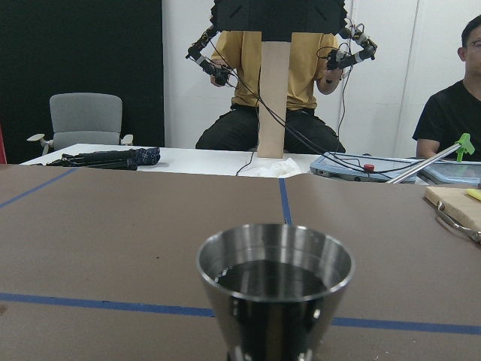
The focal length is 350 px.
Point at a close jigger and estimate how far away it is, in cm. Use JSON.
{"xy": [276, 280], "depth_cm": 20.4}
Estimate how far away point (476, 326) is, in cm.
28.2
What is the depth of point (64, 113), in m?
2.191
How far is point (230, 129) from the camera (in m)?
1.459
